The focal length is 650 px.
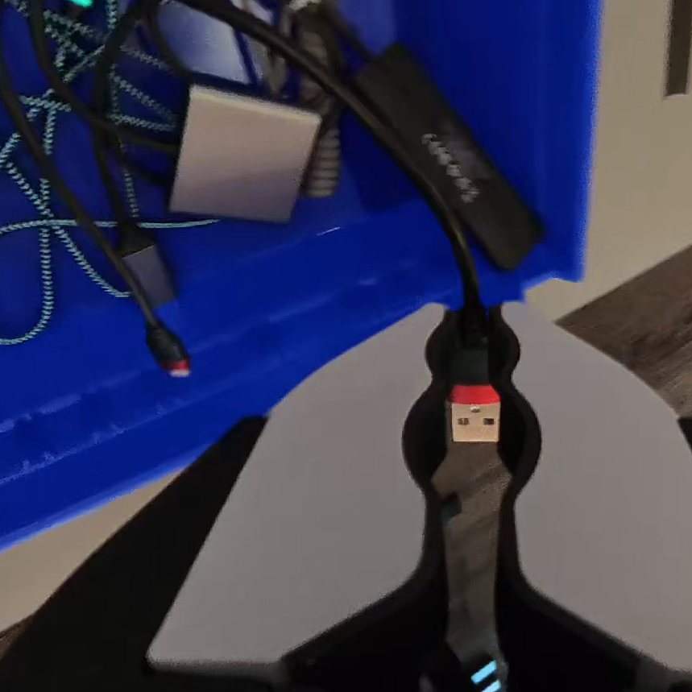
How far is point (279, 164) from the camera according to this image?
287 mm

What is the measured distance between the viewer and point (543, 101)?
10.56 inches

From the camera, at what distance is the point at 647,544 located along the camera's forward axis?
69 mm

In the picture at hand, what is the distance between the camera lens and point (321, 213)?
1.112 ft

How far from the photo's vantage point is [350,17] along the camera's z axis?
0.977 feet

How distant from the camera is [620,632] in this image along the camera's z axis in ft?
0.200

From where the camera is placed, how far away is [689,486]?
0.076 meters

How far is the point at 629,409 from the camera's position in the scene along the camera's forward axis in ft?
0.296

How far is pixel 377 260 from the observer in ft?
1.049
